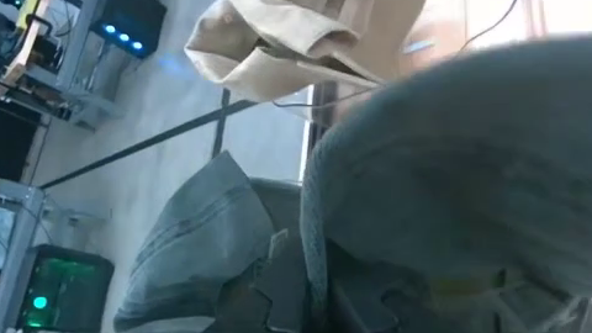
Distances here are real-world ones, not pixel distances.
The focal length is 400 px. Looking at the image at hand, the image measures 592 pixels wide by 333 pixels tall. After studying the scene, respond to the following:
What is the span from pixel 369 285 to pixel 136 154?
121.45 inches

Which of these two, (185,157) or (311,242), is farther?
(185,157)

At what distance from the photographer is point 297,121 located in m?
1.908

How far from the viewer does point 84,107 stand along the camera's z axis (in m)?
3.421

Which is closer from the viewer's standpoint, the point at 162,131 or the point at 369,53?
the point at 369,53

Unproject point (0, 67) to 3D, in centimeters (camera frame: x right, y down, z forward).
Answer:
(-230.4, -77.5, 301.2)

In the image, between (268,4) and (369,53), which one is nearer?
(268,4)

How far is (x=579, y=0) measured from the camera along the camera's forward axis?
15.16 inches

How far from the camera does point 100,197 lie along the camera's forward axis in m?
3.087

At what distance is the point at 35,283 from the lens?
2248mm

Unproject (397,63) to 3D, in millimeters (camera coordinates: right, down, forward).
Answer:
(119, -121, 485)

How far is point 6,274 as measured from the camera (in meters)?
2.314

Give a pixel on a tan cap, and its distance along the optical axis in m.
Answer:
(308, 17), 0.356 m

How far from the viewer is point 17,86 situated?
3.053 meters

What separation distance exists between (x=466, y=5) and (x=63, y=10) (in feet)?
11.853

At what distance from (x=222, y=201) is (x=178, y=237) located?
45 mm

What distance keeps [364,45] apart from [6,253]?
286.8 centimetres

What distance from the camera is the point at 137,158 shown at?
2890 mm
